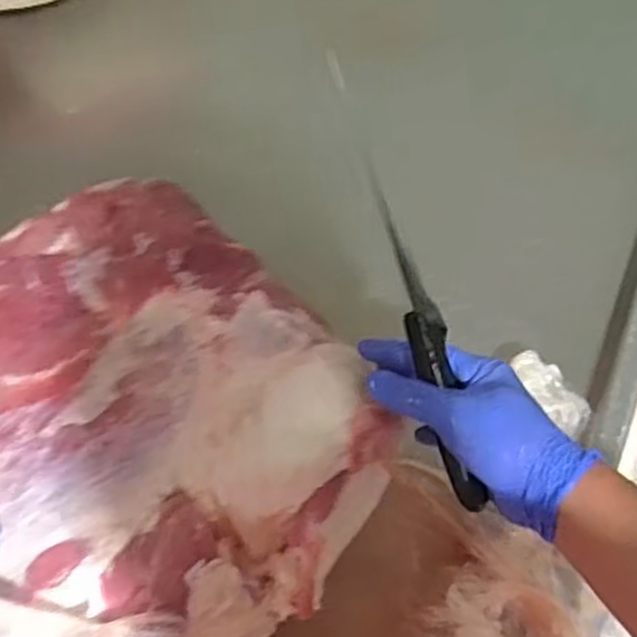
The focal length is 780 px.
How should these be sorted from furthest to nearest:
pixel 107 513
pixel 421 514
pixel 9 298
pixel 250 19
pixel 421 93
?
1. pixel 250 19
2. pixel 421 93
3. pixel 421 514
4. pixel 9 298
5. pixel 107 513

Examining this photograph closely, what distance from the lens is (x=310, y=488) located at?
0.497m

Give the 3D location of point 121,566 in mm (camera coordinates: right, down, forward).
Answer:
(-116, 147, 467)

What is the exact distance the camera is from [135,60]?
1.034 meters

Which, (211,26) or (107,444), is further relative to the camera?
(211,26)

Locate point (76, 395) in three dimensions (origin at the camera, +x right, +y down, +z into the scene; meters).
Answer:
(-0.157, 0.051, 0.524)

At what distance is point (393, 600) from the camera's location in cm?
63.4

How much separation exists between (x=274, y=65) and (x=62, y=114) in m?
0.279

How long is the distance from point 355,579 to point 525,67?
544mm

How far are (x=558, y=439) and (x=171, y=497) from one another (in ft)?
0.787

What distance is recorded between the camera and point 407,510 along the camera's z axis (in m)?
0.659

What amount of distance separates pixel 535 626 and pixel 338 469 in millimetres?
226

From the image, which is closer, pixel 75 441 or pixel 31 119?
pixel 75 441

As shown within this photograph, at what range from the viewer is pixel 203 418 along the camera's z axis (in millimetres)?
513

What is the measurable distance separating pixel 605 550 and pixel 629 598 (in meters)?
0.028

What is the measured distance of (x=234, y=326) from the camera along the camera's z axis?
0.545m

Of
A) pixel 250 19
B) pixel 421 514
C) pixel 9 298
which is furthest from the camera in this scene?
pixel 250 19

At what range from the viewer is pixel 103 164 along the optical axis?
1080 millimetres

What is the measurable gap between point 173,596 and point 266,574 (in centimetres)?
6.8

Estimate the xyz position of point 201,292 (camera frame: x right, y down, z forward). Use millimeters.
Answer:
(-81, -18, 559)

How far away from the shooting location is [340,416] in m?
0.507

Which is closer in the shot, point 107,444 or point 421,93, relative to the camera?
point 107,444

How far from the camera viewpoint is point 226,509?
49.1cm
